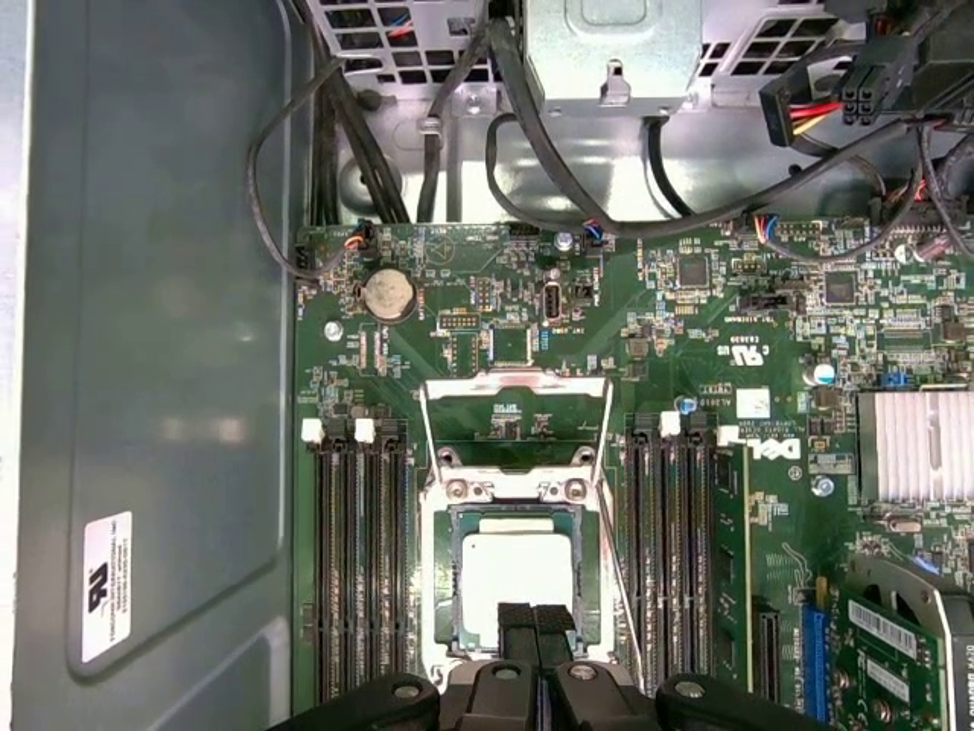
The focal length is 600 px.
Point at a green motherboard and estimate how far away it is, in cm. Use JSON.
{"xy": [691, 372], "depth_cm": 24.0}
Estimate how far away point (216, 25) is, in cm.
18.9
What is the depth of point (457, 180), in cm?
26.4
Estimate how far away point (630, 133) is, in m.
0.259
